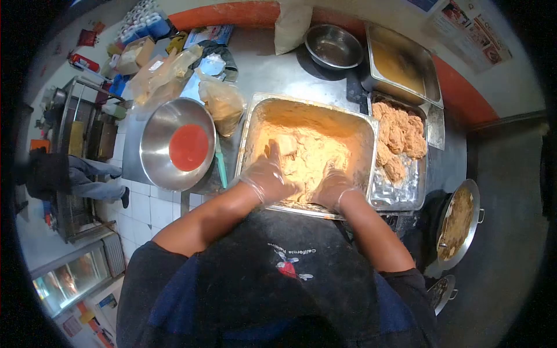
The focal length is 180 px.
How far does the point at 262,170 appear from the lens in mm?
370

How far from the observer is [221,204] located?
11.54 inches

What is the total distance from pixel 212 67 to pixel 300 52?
309 mm

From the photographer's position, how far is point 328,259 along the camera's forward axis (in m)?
0.24

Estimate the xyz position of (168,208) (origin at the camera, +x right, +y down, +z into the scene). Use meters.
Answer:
(-1.028, 0.302, 1.324)

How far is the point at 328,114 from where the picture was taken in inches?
16.31

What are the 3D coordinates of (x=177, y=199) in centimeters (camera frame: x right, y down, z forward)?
(-90.8, 20.6, 131.7)

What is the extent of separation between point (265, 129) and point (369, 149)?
0.30 m

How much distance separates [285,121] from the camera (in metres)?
0.52

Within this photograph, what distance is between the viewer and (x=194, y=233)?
26.3 cm

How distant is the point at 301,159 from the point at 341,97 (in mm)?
269

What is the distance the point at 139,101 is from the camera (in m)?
0.45

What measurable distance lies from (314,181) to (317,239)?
0.626 ft

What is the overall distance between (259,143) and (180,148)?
0.27m

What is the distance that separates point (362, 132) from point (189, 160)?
0.51 meters

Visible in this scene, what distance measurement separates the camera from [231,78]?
20.07 inches

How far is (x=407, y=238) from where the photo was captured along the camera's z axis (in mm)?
717

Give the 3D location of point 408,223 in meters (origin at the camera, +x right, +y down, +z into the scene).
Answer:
(0.621, 0.241, 0.701)
